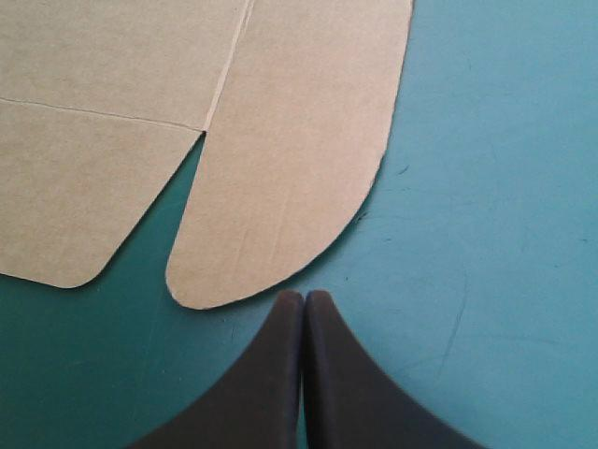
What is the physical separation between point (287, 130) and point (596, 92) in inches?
6.27

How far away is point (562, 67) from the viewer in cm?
24.6

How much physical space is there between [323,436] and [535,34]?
0.258 meters

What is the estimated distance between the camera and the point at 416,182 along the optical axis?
0.232 meters

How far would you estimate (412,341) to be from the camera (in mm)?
206

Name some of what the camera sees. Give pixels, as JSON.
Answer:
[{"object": "teal-green cover", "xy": [487, 187]}]

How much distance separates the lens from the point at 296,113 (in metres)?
0.246

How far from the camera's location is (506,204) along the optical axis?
8.74 inches

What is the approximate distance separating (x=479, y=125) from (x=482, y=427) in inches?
5.60

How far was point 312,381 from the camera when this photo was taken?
0.296ft

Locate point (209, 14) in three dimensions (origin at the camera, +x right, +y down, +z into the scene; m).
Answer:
(-0.052, -0.110, 0.273)

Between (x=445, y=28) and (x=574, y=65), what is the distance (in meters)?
0.070

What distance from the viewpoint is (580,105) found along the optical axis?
0.778 feet

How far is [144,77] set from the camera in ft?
0.863

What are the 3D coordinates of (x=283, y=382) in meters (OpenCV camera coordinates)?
(-0.002, 0.030, 0.077)
